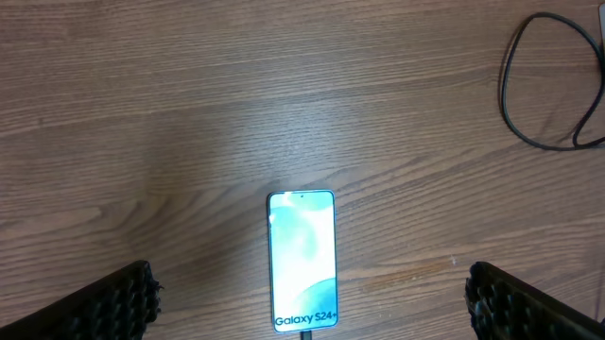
Operator: Work out how far the gripper fingertips are from the phone seen at [301, 212].
Options: 153 mm | 247 mm
Robot: 247 mm
